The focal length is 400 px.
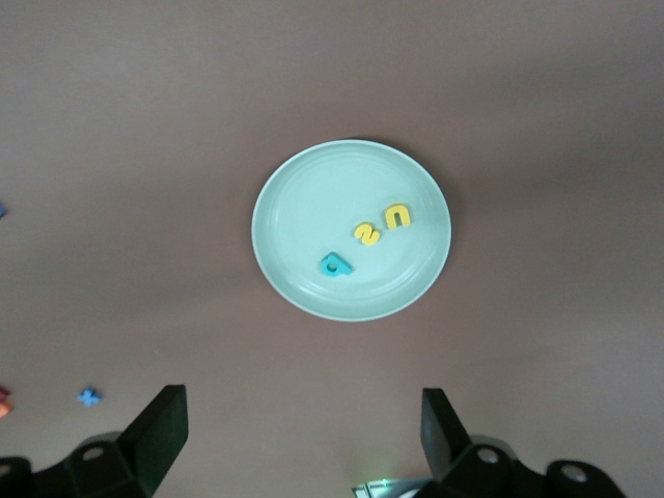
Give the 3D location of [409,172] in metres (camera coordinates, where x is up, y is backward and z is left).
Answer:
(0.073, -0.377, -0.070)

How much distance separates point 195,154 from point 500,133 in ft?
0.956

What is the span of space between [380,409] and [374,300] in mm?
187

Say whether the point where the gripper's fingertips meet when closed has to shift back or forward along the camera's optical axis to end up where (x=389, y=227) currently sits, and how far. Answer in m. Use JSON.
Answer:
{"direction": "forward", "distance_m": 0.245}

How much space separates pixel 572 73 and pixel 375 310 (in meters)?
0.289

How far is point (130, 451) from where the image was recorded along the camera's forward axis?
0.112m

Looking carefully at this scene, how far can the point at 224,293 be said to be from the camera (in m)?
0.470

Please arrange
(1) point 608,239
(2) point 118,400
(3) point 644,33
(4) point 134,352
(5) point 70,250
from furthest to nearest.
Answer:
(2) point 118,400, (4) point 134,352, (5) point 70,250, (1) point 608,239, (3) point 644,33

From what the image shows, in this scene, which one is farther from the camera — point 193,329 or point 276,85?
point 193,329

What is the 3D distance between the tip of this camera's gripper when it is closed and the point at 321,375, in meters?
0.370

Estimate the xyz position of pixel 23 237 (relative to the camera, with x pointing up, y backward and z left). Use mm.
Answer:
(15, -450, 352)

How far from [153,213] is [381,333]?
0.291 m

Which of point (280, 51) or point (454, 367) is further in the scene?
point (454, 367)

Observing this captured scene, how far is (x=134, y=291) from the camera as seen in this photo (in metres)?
0.475

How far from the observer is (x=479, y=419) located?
1.767 ft

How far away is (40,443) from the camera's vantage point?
2.025ft

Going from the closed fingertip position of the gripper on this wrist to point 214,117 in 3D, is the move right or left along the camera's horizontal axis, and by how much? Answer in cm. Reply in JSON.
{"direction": "left", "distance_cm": 10.3}

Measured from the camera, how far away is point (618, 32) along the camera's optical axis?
0.325 meters

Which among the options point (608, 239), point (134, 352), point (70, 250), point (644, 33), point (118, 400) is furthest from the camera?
point (118, 400)

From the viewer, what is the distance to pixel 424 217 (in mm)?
402

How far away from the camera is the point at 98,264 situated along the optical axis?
46.1cm

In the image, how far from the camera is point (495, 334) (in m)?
0.472

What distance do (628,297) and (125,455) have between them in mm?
501

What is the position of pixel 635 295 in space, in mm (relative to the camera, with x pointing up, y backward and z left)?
(-49, -435, -329)

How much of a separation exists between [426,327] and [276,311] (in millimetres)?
179

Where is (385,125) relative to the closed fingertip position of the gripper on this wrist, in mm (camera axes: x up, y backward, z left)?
(176, -207, -58)
